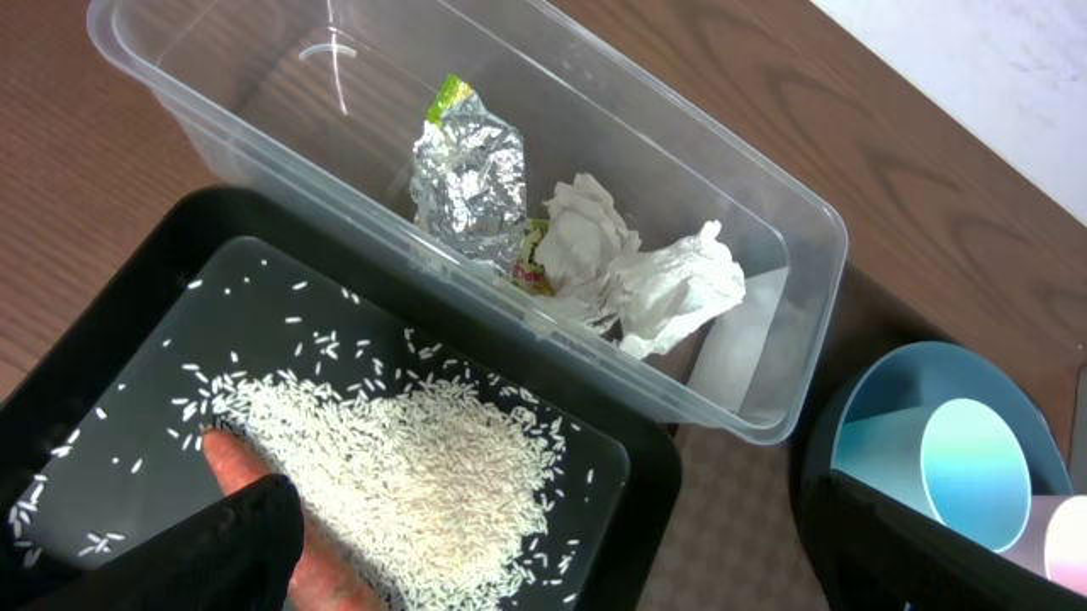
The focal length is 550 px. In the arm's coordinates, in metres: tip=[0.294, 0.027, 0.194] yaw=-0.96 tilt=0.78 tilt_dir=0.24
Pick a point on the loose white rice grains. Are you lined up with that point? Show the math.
Loose white rice grains: pixel (425, 476)
Going straight down, the gripper lands at: (410, 468)
Gap right in the picture ≈ 0.008 m
Gap up in the picture ≈ -0.003 m
Picture right, in the arm's axes = (cos(yaw), sin(yaw)) = (cos(-0.96), sin(-0.96)) = (0.574, -0.819)
Picture up, in the arm's axes = (-sin(yaw), cos(yaw)) = (0.819, 0.574)
Move = gap right · picture right + gap up · picture up = 0.008 · (0.574, -0.819) + (-0.003) · (0.819, 0.574) = (0.002, -0.008) m
Goal = tip + move = (0.294, 0.027) + (0.002, -0.008) = (0.296, 0.019) m
Length of the move = √(0.002² + (-0.008)²) = 0.008 m
Lined up (within 0.02 m)? 0.008 < 0.02, so yes
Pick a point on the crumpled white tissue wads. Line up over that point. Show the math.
Crumpled white tissue wads: pixel (646, 270)
Going straight down, the gripper lands at: (410, 468)
Gap right in the picture ≈ 0.104 m
Gap up in the picture ≈ 0.100 m
Picture right, in the arm's axes = (cos(yaw), sin(yaw)) = (cos(-0.96), sin(-0.96)) = (0.574, -0.819)
Picture up, in the arm's axes = (-sin(yaw), cos(yaw)) = (0.819, 0.574)
Move = gap right · picture right + gap up · picture up = 0.104 · (0.574, -0.819) + 0.100 · (0.819, 0.574) = (0.142, -0.028) m
Goal = tip + move = (0.294, 0.027) + (0.142, -0.028) = (0.436, -0.001) m
Length of the move = √(0.142² + (-0.028)²) = 0.145 m
Lined up before the move (within 0.02 m)? 0.145 ≥ 0.02, so no
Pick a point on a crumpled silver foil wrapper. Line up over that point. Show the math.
Crumpled silver foil wrapper: pixel (467, 179)
Going straight down, the gripper lands at: (410, 468)
Gap right in the picture ≈ 0.014 m
Gap up in the picture ≈ 0.146 m
Picture right, in the arm's axes = (cos(yaw), sin(yaw)) = (cos(-0.96), sin(-0.96)) = (0.574, -0.819)
Picture up, in the arm's axes = (-sin(yaw), cos(yaw)) = (0.819, 0.574)
Move = gap right · picture right + gap up · picture up = 0.014 · (0.574, -0.819) + 0.146 · (0.819, 0.574) = (0.128, 0.072) m
Goal = tip + move = (0.294, 0.027) + (0.128, 0.072) = (0.422, 0.099) m
Length of the move = √(0.128² + 0.072²) = 0.147 m
Lined up before the move (within 0.02 m)? 0.147 ≥ 0.02, so no
